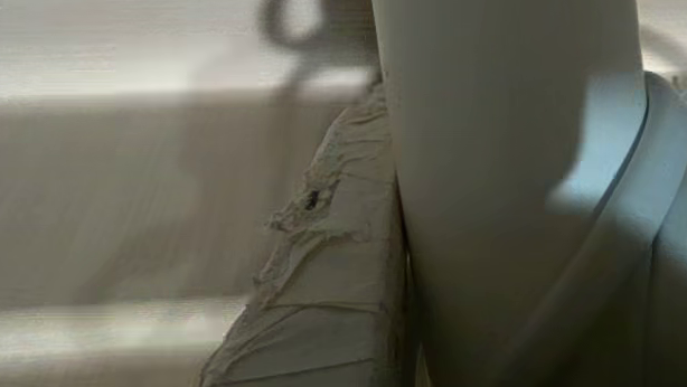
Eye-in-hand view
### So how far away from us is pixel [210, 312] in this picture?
I'd say 23 centimeters.

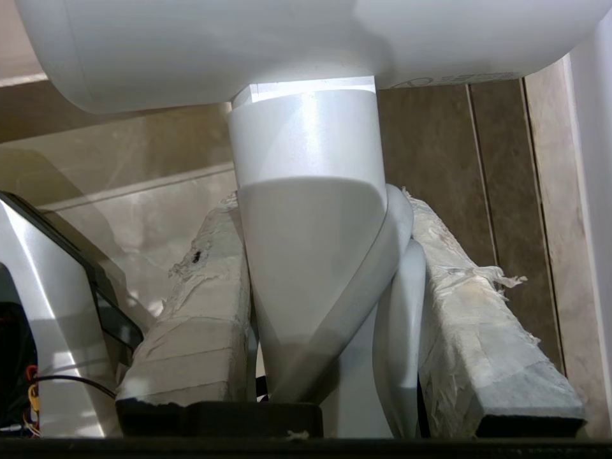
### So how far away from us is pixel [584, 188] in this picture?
I'd say 36 centimeters.

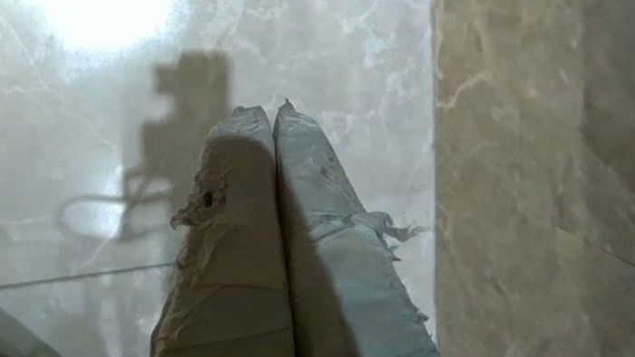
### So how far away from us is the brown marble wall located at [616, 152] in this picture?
I'd say 42 centimeters.

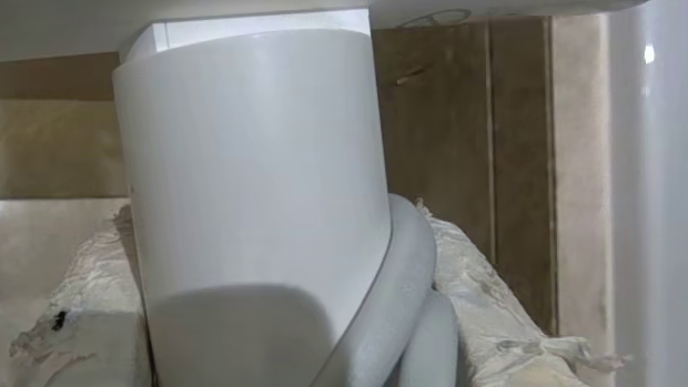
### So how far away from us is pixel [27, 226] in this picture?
I'd say 83 centimeters.

